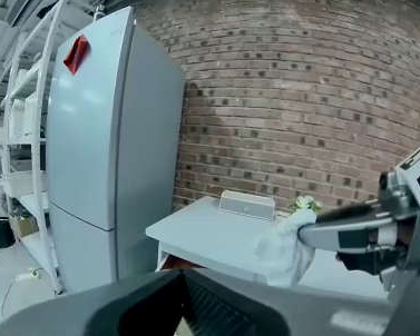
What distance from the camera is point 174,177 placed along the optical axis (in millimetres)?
1002

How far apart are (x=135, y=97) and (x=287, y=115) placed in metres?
0.756

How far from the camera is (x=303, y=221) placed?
192mm

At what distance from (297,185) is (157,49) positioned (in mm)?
951

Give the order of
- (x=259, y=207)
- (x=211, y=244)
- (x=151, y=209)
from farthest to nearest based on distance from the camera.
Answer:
(x=151, y=209) > (x=259, y=207) > (x=211, y=244)

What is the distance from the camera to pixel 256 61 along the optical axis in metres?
0.902

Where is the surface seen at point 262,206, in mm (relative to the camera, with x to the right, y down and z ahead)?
(231, 164, 724)

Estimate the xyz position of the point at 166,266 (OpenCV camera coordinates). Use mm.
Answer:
(-147, 358, 532)

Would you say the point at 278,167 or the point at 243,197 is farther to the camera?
the point at 278,167

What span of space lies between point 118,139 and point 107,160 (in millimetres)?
89

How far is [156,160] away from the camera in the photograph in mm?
783

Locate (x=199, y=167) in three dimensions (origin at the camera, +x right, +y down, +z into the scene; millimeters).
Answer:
(-60, -4, 1027)

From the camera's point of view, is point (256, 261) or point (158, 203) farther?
point (158, 203)

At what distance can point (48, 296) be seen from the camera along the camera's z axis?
1.892 ft

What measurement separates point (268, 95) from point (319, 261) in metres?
0.816

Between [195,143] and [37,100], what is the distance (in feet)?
2.977

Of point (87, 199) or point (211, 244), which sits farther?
point (87, 199)

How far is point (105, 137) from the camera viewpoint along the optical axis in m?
0.478

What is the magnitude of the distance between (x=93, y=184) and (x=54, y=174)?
0.317 m

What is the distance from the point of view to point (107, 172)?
484mm

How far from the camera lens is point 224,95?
96.3cm

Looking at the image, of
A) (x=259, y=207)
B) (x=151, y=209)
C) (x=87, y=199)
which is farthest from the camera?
(x=151, y=209)

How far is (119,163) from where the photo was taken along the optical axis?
0.545m
